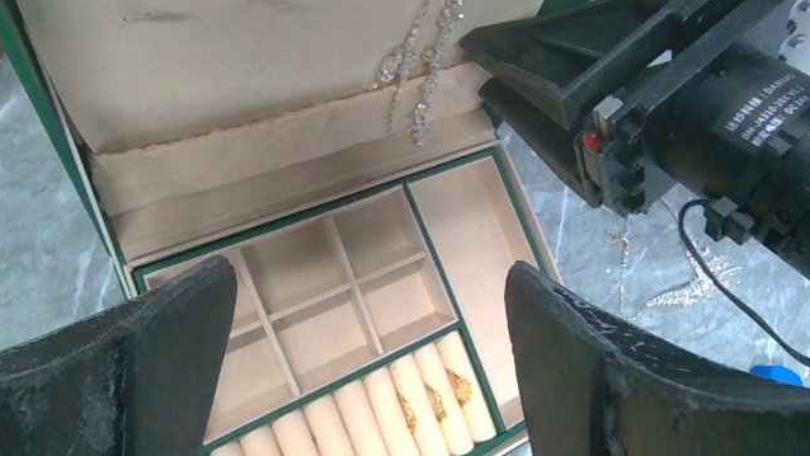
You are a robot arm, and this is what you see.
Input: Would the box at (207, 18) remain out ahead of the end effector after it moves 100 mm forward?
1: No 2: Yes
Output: 1
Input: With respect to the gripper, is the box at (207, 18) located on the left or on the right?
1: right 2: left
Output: 2
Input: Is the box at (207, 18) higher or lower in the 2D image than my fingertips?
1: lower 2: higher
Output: 2
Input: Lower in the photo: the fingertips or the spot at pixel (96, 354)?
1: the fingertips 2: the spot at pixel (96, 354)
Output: 2
